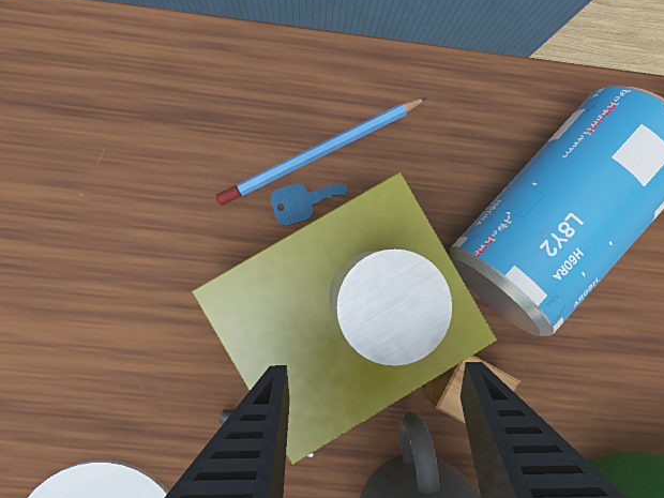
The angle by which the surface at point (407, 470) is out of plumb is 4°.
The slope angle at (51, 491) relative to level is 0°.
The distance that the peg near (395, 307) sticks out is 2 inches.
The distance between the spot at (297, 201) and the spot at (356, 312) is 5 inches.
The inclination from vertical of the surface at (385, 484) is 4°.
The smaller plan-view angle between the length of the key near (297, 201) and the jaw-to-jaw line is 16°.
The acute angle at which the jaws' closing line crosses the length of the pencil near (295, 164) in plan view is 26°.
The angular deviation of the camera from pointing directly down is 3°.
